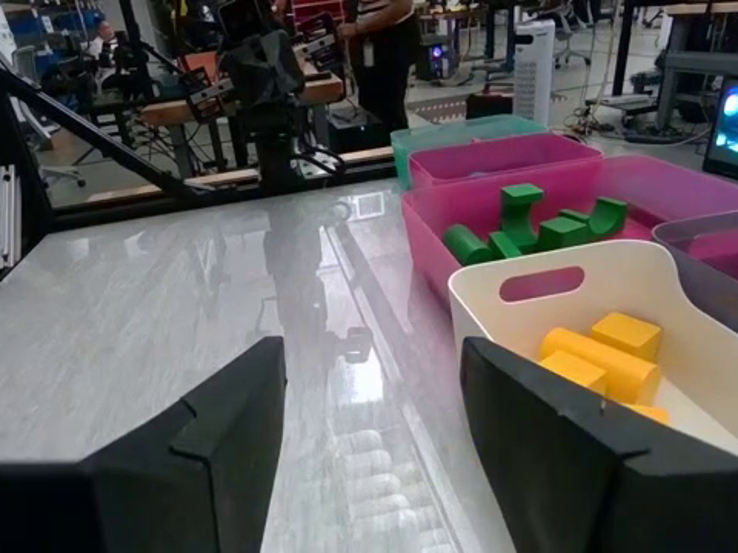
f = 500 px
Q: Give me the fingertip distance to the white tray at [717, 403]. Give it in centimetres. Format: JSON
A: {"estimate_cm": 26.6}
